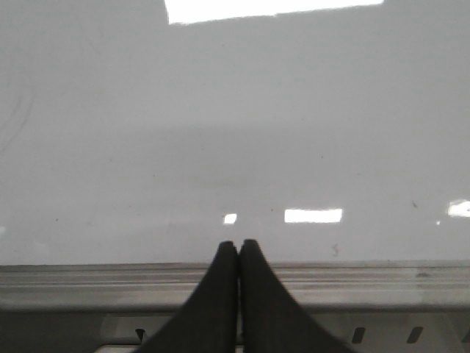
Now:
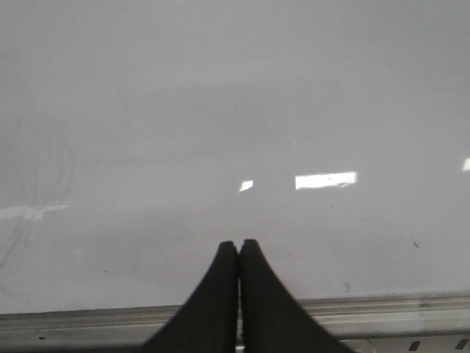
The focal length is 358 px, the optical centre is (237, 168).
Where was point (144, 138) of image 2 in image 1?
[116, 71]
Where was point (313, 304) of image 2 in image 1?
[296, 268]
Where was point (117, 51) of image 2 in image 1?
out of view
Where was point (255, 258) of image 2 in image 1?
on the gripper
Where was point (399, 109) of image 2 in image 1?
[399, 56]
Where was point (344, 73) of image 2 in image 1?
[341, 14]
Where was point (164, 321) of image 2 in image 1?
[120, 281]
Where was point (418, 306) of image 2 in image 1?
[416, 275]
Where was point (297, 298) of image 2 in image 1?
[277, 261]
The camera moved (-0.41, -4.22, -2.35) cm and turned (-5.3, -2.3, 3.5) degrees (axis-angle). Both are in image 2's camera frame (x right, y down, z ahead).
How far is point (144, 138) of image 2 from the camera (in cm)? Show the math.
Same point in image 1: (116, 71)
Lens distortion: small
Without the rotation = (116, 71) rotated by (5.3, 2.3, -3.5) degrees = (122, 43)
Disparity in y = 43 - 138 = -95 px
Pixels from centre = 43 - 168 = -125 px
Depth = (focal length * move down - pixels from centre * move ahead) / disparity = (358 * (-4.22) - (-125) * (-2.35)) / (-95) = (-1510.76 - 293.75) / (-95) = -1804.51 / (-95) = 19.0 cm
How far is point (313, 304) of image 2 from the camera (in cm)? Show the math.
Same point in image 1: (296, 268)
Lens distortion: small
Without the rotation = (296, 268) rotated by (5.3, 2.3, -3.5) degrees = (314, 230)
Disparity in y = 230 - 304 = -74 px
Pixels from centre = 230 - 168 = 62 px
Depth = (focal length * move down - pixels from centre * move ahead) / disparity = (358 * (-4.22) - 62 * (-2.35)) / (-74) = (-1510.76 - (-145.7)) / (-74) = -1365.06 / (-74) = 18.4 cm
